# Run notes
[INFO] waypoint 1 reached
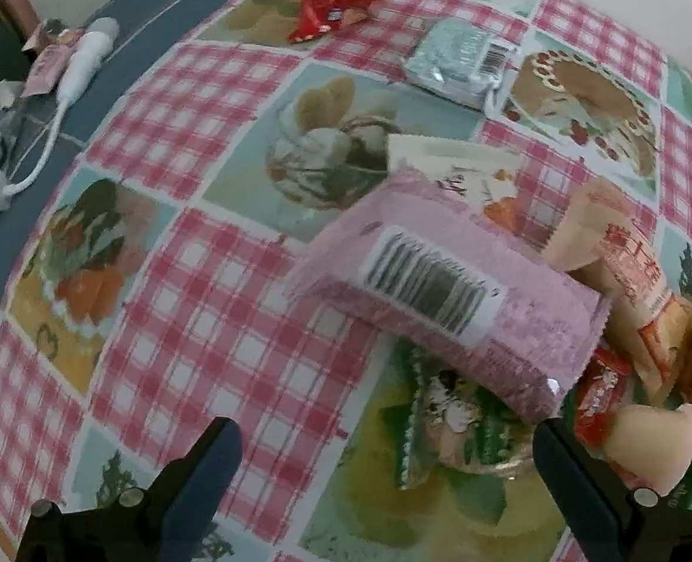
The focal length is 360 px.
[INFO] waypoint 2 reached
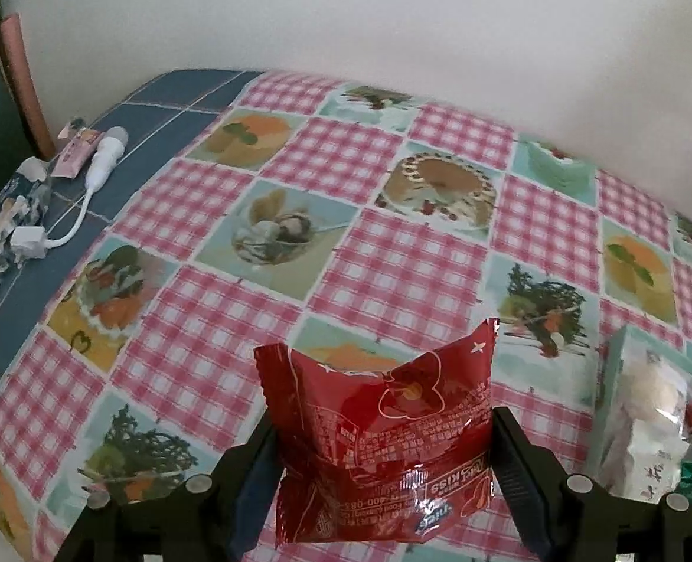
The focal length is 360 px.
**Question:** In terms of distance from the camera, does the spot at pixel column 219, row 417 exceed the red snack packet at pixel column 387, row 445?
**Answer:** yes

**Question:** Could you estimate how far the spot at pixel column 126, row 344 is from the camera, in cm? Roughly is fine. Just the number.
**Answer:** 25

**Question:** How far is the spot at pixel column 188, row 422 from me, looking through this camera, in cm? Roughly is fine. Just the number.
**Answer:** 22

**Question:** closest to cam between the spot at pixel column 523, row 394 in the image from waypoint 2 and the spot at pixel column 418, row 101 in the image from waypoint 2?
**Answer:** spot at pixel column 523, row 394 in the image from waypoint 2

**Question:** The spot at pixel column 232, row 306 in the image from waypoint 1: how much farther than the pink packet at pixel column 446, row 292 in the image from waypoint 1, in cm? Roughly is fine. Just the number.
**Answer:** 6

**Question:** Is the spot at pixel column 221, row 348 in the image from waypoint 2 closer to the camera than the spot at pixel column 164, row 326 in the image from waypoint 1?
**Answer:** no

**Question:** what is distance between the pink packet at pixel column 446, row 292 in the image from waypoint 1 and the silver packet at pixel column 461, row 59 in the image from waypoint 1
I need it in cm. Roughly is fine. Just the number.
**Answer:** 15

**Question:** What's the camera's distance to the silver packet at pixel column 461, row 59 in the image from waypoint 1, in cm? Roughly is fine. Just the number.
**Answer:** 17

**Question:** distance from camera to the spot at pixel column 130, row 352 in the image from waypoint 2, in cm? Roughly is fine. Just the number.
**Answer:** 25

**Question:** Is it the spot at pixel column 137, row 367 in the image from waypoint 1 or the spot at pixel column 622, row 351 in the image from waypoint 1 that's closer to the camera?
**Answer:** spot at pixel column 622, row 351 in the image from waypoint 1

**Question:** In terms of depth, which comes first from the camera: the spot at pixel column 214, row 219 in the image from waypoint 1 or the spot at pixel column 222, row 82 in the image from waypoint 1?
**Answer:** spot at pixel column 214, row 219 in the image from waypoint 1

